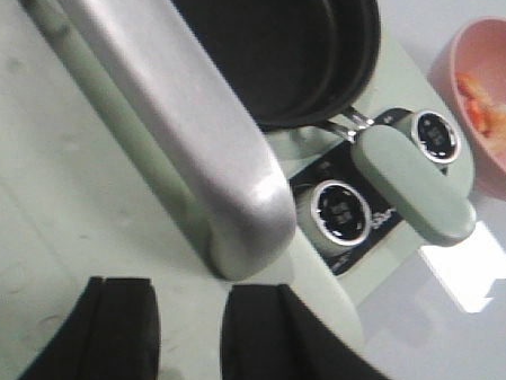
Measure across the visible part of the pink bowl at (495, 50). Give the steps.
True span ~ 12.5 cm
Opposite edges: (493, 18), (493, 195)
Span in the image = 195 - 18 = 177 px
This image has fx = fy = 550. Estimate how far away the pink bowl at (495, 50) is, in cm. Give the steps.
Depth = focal length * true span / span in the image = 550 * 12.5 / 177 = 38.8 cm
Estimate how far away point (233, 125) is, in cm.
14.5
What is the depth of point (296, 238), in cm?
18.0
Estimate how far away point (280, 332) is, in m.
0.104
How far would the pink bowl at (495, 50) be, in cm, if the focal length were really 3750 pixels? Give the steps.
Depth = focal length * true span / span in the image = 3750 * 12.5 / 177 = 264.8 cm
